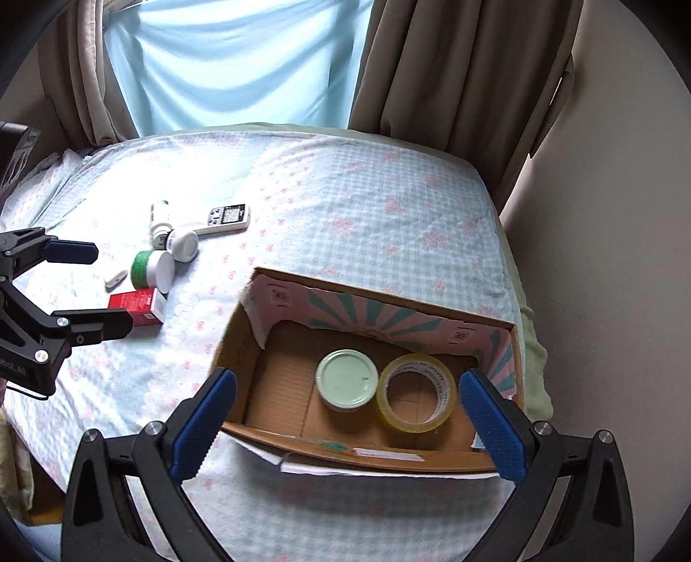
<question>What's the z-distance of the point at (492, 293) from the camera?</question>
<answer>The depth is 0.40 m.</answer>
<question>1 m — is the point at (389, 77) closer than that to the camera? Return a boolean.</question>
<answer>true</answer>
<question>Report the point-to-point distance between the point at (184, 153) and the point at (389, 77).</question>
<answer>Best guess: 0.61 m.</answer>
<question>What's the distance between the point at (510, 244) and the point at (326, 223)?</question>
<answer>0.63 m or so.</answer>
